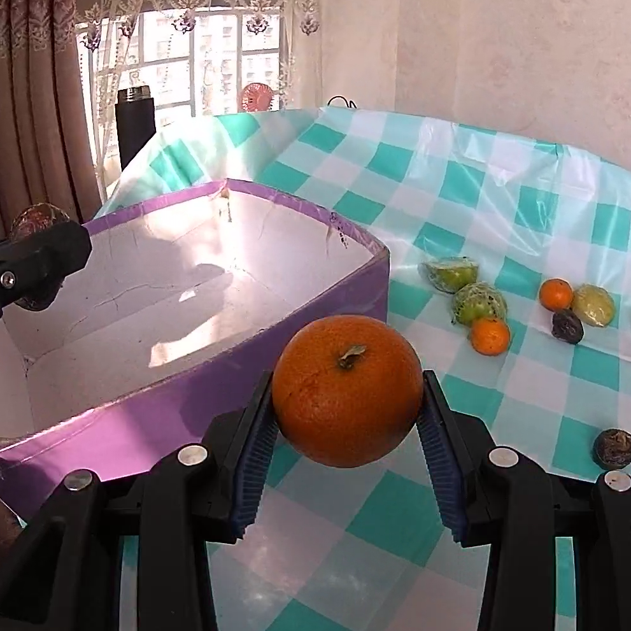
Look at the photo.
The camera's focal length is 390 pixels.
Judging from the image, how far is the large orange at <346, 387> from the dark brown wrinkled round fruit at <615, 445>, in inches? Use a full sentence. Between the large orange at <346, 387> and the dark brown wrinkled round fruit at <615, 445>, the distance is 10.6 inches.
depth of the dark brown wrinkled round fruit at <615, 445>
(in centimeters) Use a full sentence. Measured from the camera, the dark brown wrinkled round fruit at <615, 445> is 23.3 centimeters away.
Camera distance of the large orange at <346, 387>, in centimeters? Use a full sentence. Along the camera's viewing axis, the large orange at <346, 387> is 9.4 centimeters out.
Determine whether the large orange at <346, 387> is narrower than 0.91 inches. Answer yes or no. No.
